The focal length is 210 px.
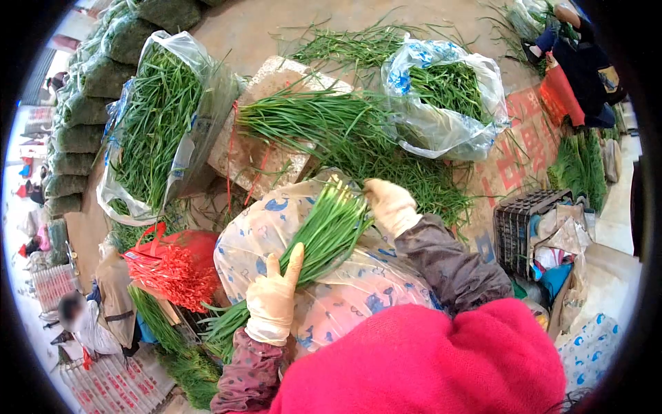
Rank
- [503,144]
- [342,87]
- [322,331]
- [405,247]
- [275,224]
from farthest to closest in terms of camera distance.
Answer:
[503,144]
[342,87]
[275,224]
[405,247]
[322,331]

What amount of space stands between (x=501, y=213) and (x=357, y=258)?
34.52 inches

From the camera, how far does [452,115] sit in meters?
0.520

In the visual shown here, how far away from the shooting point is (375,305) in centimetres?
29.0

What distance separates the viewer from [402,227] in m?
0.356

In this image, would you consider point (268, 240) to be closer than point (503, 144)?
Yes

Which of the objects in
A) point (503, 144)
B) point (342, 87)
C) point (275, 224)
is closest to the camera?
point (275, 224)

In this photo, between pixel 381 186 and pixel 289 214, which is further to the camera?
pixel 289 214

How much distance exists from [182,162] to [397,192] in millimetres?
507

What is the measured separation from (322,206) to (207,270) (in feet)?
1.551

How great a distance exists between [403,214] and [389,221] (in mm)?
32

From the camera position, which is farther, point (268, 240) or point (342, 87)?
point (342, 87)

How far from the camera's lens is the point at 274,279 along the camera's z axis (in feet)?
1.005

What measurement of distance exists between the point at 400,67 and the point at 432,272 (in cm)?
64.2

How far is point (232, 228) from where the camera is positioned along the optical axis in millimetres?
445

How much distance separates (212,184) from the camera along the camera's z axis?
106.7 centimetres

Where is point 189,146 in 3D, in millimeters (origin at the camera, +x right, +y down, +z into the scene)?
(-338, -157, 431)

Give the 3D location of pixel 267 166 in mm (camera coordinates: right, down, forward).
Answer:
(-167, -125, 592)

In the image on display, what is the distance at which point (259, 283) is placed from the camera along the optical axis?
308 millimetres

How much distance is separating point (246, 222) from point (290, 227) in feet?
0.339

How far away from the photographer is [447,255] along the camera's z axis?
0.293 meters

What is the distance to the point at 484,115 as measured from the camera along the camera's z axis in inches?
22.23

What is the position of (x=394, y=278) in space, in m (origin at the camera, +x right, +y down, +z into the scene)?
(0.116, 0.114, 0.324)
